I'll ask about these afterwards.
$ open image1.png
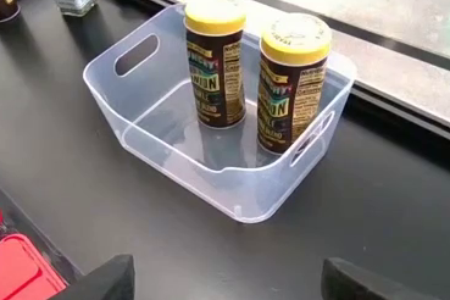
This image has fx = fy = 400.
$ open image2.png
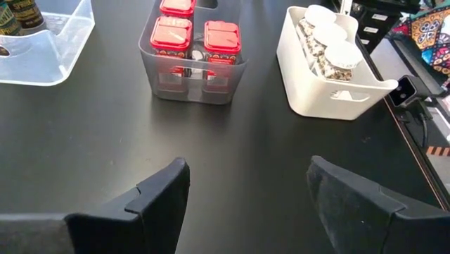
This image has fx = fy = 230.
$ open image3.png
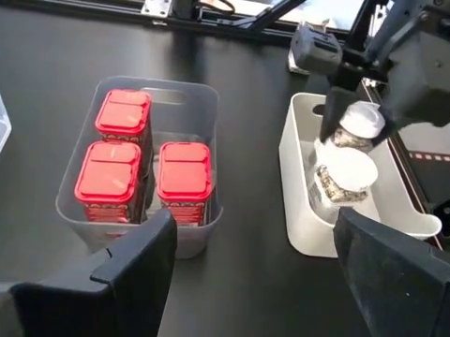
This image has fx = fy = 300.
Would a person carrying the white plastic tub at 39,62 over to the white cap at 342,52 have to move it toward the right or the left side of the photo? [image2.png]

right

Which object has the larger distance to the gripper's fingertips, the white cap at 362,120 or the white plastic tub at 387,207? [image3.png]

the white plastic tub

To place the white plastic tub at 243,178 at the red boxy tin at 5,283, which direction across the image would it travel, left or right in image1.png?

left

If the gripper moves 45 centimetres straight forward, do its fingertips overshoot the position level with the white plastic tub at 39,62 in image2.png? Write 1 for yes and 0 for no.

1

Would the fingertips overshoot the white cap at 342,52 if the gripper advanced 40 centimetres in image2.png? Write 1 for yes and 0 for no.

1

